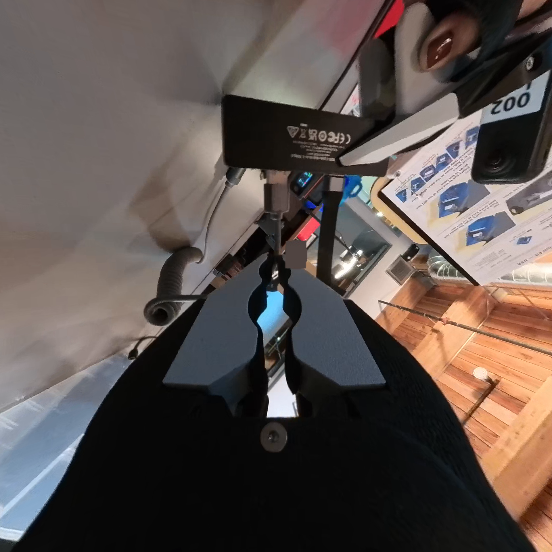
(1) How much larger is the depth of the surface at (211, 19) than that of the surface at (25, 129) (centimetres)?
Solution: 2.1
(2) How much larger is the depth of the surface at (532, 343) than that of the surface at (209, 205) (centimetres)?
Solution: 215.4
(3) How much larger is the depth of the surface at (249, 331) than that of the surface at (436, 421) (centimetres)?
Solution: 2.5
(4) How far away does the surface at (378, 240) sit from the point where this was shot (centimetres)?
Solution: 425.4
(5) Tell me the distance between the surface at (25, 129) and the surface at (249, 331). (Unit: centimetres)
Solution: 8.2
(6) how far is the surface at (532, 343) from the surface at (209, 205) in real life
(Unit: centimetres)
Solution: 352.0
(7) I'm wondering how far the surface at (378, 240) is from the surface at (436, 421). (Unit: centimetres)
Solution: 463.7
